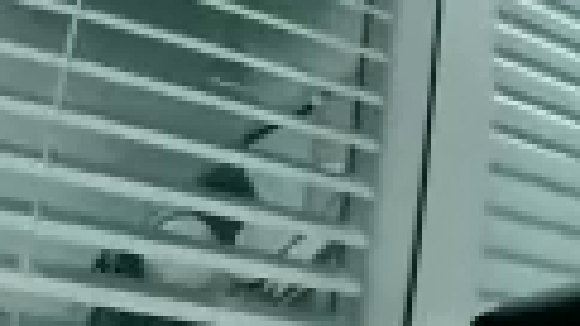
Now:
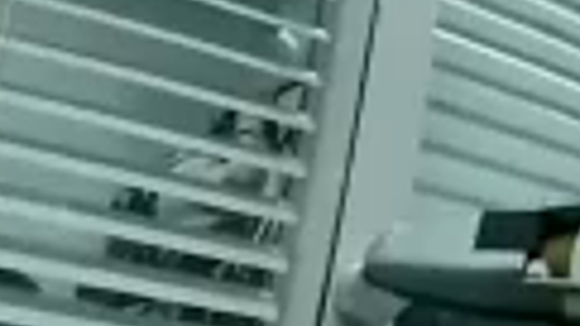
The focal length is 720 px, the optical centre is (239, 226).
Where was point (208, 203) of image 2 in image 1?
[195, 263]
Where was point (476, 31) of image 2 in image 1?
[466, 68]
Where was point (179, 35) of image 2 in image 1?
[170, 86]
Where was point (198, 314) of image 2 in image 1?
out of view
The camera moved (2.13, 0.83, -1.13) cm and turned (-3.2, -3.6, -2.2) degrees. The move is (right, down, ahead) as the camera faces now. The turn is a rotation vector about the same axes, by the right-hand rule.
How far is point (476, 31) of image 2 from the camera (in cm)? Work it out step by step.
In image 1: (466, 68)
Lens distortion: too large to triangulate
Depth by eye ≈ 37.1 cm
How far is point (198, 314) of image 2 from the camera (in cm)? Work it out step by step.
In image 1: out of view, so can't triangulate
Depth by eye ≈ 32.1 cm
